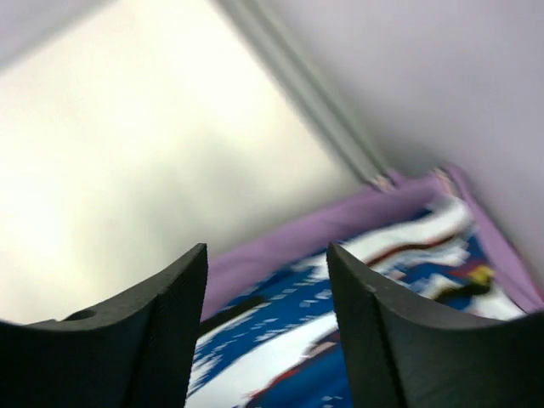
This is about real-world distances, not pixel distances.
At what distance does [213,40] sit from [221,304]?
1.174 ft

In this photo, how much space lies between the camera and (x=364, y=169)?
0.433 m

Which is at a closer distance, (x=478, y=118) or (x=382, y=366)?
(x=382, y=366)

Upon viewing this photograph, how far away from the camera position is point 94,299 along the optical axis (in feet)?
1.391

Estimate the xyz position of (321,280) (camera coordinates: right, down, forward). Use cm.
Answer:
(4.3, 6.3, 27.7)

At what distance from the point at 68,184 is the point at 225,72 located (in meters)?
0.263

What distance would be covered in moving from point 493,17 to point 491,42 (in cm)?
1.7

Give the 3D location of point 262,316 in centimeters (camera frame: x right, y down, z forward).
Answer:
(-0.7, 9.1, 26.9)

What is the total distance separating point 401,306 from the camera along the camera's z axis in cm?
7.9

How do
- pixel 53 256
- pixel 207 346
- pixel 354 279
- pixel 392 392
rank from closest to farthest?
pixel 392 392
pixel 354 279
pixel 207 346
pixel 53 256

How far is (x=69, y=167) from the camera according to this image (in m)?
0.449

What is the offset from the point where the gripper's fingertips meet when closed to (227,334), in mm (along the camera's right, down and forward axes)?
(-32, 83, 115)

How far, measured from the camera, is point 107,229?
43.5cm

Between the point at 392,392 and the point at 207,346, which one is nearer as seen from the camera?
the point at 392,392

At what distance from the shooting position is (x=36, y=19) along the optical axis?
477 mm

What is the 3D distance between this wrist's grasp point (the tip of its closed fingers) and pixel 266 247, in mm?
202

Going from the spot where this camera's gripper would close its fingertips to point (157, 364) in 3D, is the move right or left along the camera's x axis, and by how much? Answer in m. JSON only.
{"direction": "left", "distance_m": 0.027}

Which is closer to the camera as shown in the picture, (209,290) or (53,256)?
(209,290)

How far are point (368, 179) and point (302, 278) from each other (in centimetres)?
20.2

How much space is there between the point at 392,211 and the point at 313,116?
0.187 metres

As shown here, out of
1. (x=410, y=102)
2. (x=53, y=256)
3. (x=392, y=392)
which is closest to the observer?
(x=392, y=392)

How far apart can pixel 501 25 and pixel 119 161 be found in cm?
42.7

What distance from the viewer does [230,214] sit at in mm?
431

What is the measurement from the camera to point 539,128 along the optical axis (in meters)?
0.229

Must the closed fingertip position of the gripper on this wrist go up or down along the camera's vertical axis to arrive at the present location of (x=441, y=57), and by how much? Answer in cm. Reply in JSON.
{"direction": "up", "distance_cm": 14.0}

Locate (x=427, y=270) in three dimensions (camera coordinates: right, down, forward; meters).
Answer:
(0.132, 0.055, 0.276)

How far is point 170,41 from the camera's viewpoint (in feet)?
1.532
